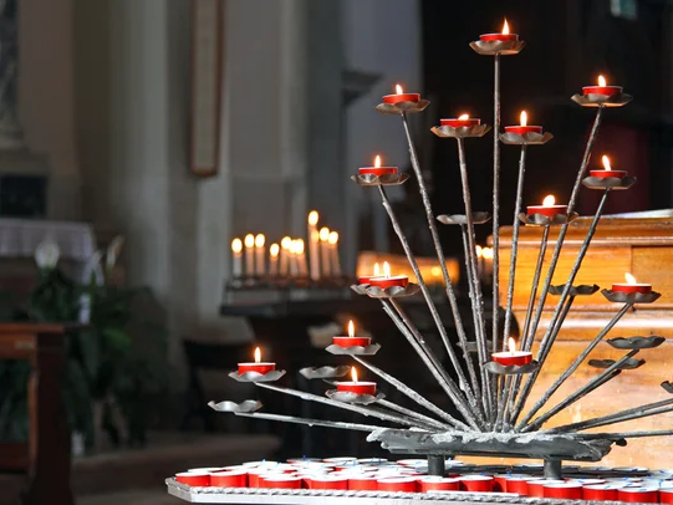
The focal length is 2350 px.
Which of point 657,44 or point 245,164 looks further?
point 245,164

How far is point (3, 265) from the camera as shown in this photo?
1482 centimetres

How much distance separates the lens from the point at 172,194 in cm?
1629

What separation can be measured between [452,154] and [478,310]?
937cm

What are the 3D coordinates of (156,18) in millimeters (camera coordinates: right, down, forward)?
(-1256, -1633, 16364)

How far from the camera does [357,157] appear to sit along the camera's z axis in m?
15.1

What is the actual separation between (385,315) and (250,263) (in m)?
3.42

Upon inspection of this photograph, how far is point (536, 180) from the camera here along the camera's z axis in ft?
36.8

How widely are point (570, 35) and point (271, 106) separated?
471cm

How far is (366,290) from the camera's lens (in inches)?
156

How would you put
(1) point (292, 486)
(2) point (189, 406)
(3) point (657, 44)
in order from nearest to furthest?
(1) point (292, 486), (3) point (657, 44), (2) point (189, 406)

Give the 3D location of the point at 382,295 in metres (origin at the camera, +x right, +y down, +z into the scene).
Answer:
(0.08, 0.07, 3.90)

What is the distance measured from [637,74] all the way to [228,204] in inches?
211

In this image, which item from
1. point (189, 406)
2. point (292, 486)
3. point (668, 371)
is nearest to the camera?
point (292, 486)

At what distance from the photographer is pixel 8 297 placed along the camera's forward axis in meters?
12.6

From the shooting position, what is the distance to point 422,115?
14.3 meters

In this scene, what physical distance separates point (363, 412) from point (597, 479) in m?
0.41

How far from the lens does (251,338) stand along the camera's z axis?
1537 cm

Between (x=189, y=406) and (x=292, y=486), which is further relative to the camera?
(x=189, y=406)

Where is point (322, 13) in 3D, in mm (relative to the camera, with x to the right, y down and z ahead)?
(-93, -1631, 16006)

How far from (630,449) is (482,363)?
106cm

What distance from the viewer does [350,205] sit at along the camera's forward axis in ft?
50.2
